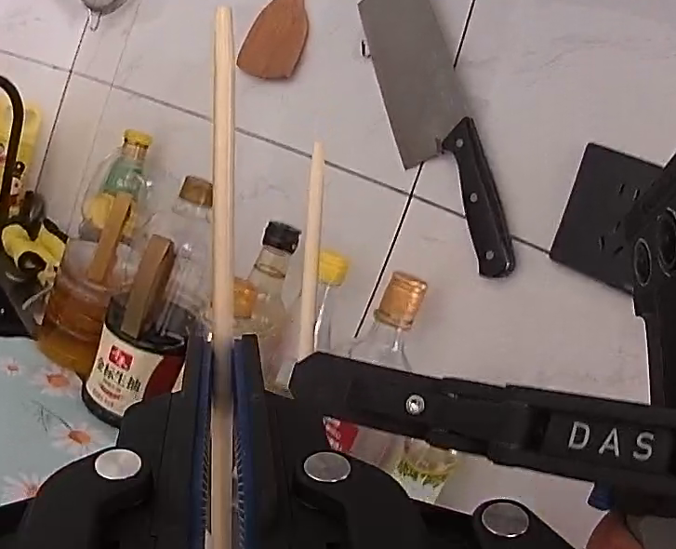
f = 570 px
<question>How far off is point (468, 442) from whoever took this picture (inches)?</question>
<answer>5.5</answer>
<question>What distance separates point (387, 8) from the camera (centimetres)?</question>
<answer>49.2</answer>
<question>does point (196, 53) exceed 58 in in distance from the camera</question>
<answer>no</answer>
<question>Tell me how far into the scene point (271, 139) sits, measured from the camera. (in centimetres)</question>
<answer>59.7</answer>
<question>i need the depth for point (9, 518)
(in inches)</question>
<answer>2.7</answer>
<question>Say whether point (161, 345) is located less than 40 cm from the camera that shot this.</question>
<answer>no</answer>
